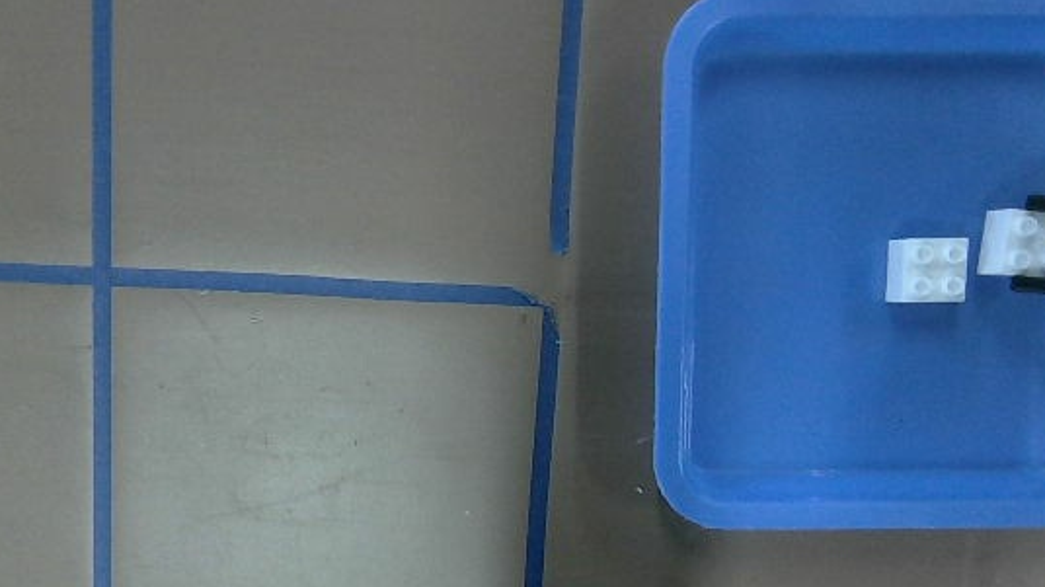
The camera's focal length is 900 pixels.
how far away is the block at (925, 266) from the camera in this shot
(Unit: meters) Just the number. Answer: 0.452
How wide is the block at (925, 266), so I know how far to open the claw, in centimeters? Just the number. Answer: 3.7
